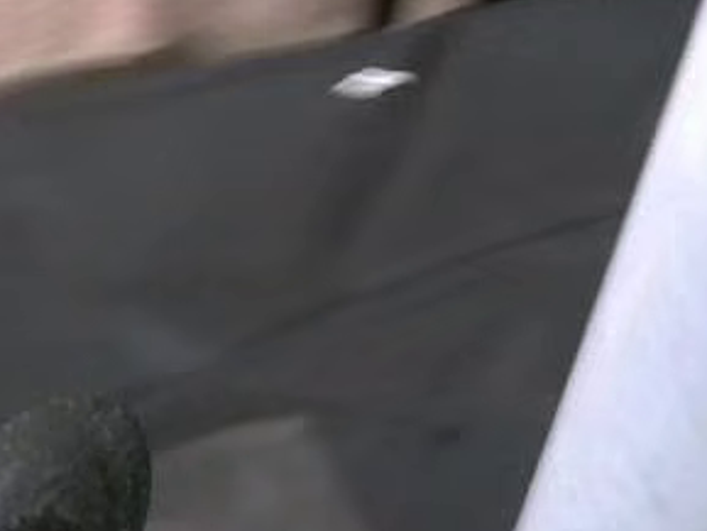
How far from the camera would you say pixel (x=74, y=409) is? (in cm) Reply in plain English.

The z-distance from the camera to pixel (x=74, y=409) is 8.9 centimeters.

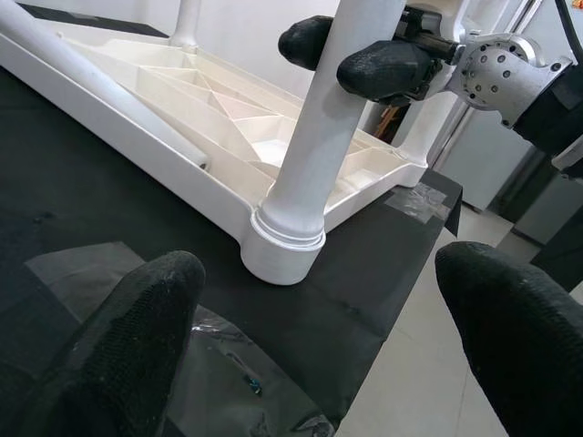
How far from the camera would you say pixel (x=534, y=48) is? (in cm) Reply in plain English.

The z-distance from the camera to pixel (x=534, y=48) is 25.1 centimeters.

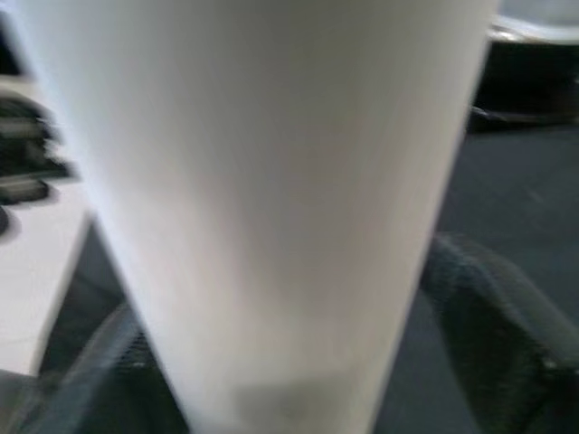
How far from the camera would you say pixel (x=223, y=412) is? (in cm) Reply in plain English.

The z-distance from the camera to pixel (x=223, y=412) is 6.2 centimeters.

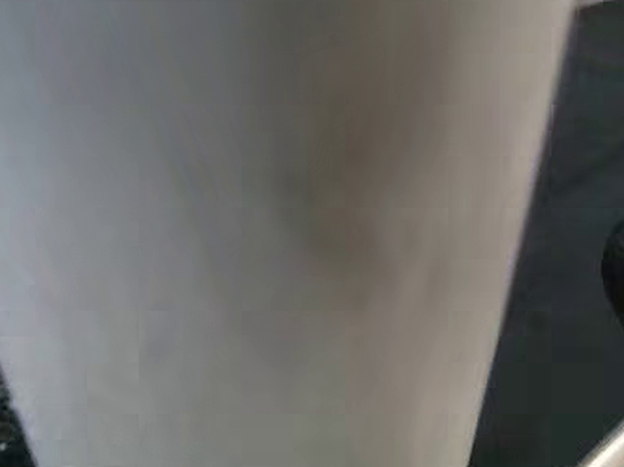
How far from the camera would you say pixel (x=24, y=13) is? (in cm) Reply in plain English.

The z-distance from the camera to pixel (x=24, y=13) is 4.7 centimeters.

